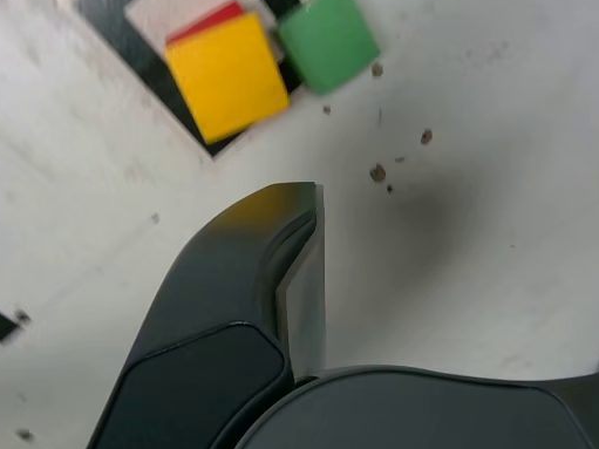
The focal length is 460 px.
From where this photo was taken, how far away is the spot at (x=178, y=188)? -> ~0.286 metres
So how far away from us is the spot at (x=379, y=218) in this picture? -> ~0.321 metres
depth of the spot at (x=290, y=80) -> ~0.274 metres
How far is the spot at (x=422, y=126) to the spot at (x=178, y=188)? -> ~0.161 metres
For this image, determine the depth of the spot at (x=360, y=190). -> ~0.310 metres
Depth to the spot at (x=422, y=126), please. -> ~0.300 metres
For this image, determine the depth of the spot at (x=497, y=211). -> ~0.336 metres
